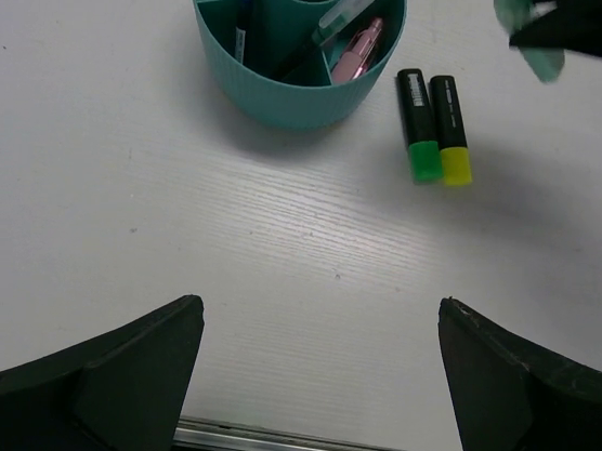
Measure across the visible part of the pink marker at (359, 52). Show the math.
Actual size ~ 2.3 cm
Edge pixels: (347, 45), (372, 59)
Apparent size = sqrt((372 - 347)**2 + (59 - 45)**2) = 29 px
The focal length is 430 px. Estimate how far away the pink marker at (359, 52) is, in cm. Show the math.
Distance from the camera = focal length * actual size / apparent size = 430 * 2.3 / 29 = 34.1 cm
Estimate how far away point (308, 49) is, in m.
0.288
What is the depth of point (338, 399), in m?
0.352
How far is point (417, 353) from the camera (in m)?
0.369
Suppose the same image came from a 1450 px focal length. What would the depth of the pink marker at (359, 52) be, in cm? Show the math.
Distance from the camera = focal length * actual size / apparent size = 1450 * 2.3 / 29 = 115.0 cm
